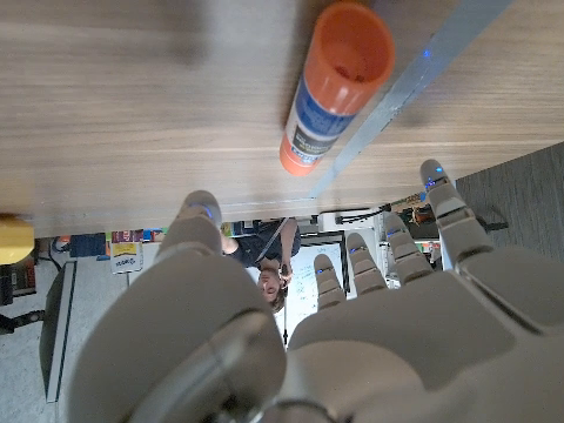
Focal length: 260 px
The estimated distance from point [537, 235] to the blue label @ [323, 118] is 142.1 centimetres.
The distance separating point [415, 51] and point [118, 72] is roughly 12.0 centimetres.
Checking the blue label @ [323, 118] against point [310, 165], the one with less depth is the blue label @ [323, 118].
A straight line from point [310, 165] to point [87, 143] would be 13.8 centimetres long.
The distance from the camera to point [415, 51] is 10.4 centimetres.
